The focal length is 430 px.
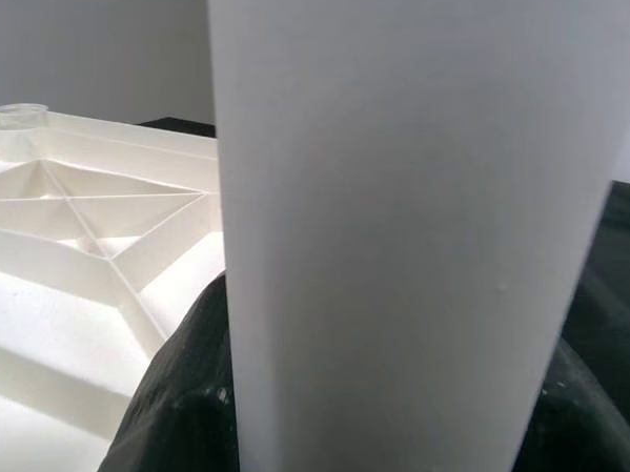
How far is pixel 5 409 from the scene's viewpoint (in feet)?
0.589

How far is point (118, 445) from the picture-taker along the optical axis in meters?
0.056

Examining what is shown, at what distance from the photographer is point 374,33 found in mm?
44

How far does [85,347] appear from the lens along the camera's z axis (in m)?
0.214

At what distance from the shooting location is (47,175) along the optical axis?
36.0 centimetres

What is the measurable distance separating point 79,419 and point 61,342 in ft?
0.170

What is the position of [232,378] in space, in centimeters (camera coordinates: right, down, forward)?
(-1.2, 2.0, 6.0)

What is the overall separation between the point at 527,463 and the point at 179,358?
53mm

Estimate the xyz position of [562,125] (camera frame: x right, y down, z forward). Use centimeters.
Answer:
(2.8, -1.3, 4.8)

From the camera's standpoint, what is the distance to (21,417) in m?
0.177

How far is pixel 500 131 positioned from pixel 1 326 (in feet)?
0.852

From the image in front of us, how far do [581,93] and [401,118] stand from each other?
0.80 inches

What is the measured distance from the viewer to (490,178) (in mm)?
51

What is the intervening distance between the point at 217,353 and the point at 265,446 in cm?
1.5

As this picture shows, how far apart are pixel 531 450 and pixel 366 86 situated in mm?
56

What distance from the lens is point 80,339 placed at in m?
0.218

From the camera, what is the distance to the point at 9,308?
234mm

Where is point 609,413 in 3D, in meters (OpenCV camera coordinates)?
(0.040, 0.024, 0.059)
